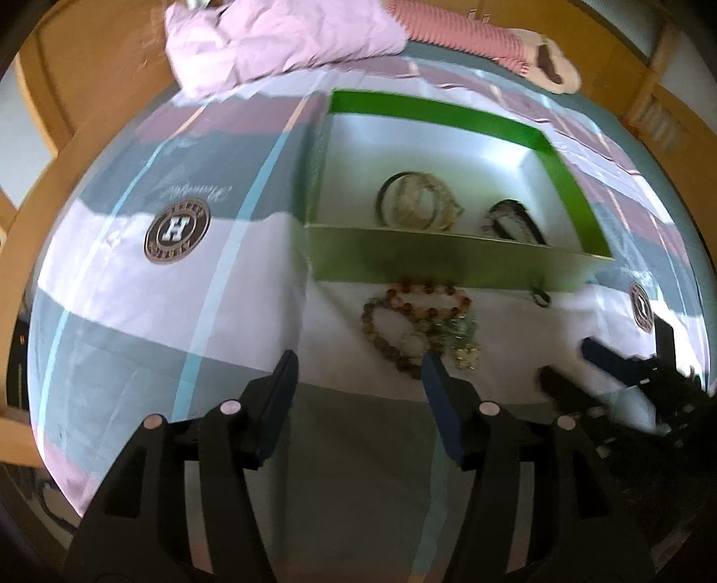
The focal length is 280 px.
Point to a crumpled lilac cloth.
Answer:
(278,40)

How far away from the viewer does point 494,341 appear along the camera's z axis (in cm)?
20.9

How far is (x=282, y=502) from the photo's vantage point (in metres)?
0.143

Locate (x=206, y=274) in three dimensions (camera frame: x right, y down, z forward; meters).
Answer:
(-0.134, -0.009, 0.218)

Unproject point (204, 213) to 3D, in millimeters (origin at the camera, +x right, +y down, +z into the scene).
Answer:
(-160, -74, 247)

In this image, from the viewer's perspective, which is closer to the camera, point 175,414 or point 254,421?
point 254,421

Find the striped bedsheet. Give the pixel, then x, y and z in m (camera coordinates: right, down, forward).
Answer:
[134,314], at (-0.208, 0.027, 0.192)

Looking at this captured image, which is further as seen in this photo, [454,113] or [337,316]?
[454,113]

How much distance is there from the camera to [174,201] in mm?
253

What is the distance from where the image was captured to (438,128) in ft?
0.944

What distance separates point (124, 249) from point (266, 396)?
27.7 centimetres

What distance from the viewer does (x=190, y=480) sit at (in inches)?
5.44

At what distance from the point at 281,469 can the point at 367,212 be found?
23.0 centimetres

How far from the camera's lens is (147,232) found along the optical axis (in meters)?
0.232

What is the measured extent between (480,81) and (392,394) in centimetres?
70.7

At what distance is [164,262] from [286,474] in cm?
21.6

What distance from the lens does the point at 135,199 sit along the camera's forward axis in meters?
0.252

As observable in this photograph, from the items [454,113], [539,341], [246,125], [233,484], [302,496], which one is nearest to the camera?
[233,484]

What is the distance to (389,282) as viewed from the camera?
0.223 m

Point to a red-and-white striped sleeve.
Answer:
(456, 33)
